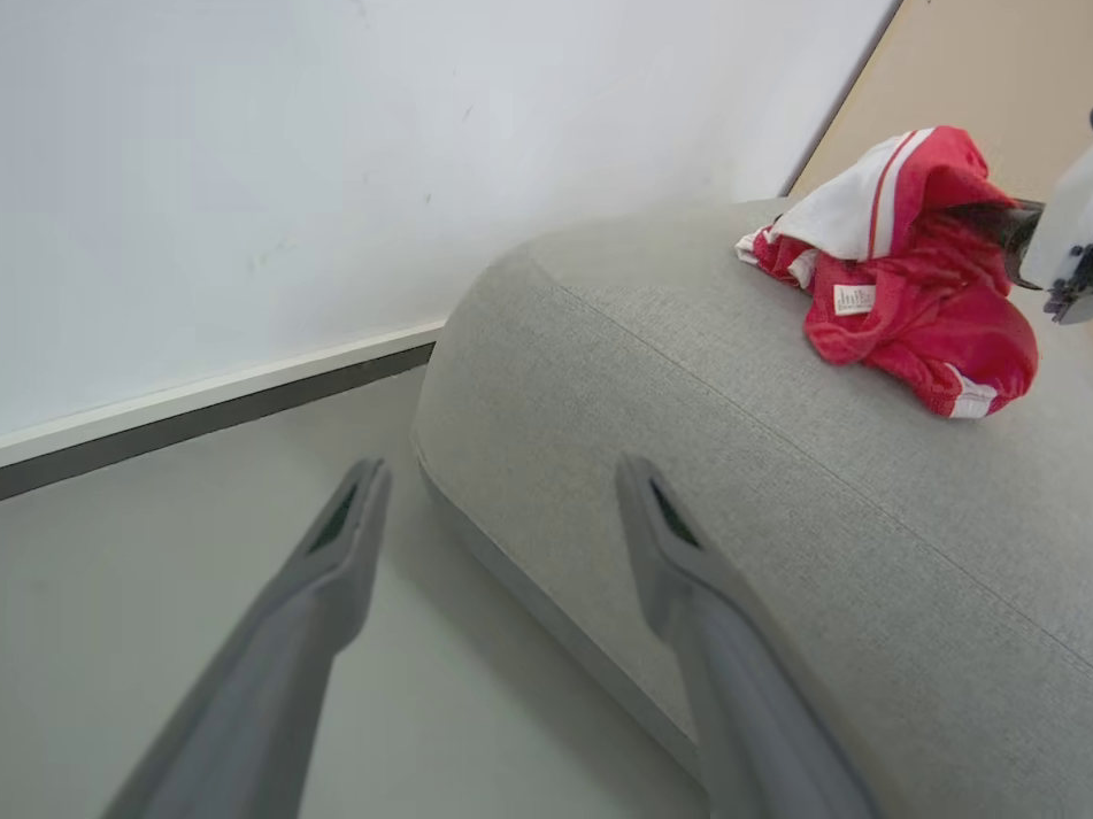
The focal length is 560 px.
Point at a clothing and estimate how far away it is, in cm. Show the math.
Location: (905, 290)
Edge pixels: (839, 174), (1001, 408)
Size in the image = sqrt((1001 - 839)^2 + (408 - 174)^2) = 285 px
Real size: about 18.3 cm
Depth = focal length * real size / size in the image = 560 * 18.3 / 285 = 36.0 cm
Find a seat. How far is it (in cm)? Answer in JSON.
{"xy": [767, 531], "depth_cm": 32.9}
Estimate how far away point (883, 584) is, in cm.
30.4
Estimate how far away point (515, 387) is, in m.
0.417
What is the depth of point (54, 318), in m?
0.437
